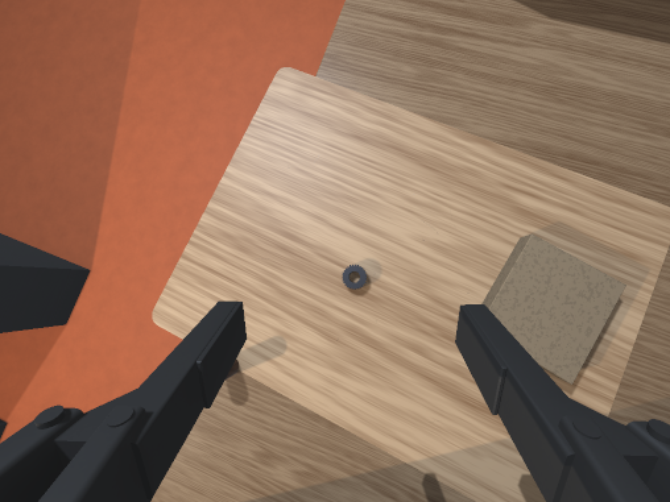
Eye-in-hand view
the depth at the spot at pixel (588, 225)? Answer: 35.7 cm
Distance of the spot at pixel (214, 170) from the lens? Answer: 128.0 cm
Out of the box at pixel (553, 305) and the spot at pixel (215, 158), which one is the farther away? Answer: the spot at pixel (215, 158)
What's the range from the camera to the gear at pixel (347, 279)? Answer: 37.4 cm
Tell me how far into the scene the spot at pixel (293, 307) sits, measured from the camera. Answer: 39.3 cm
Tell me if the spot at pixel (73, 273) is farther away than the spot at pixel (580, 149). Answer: yes
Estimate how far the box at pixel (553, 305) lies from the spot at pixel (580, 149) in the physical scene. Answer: 20.7 cm
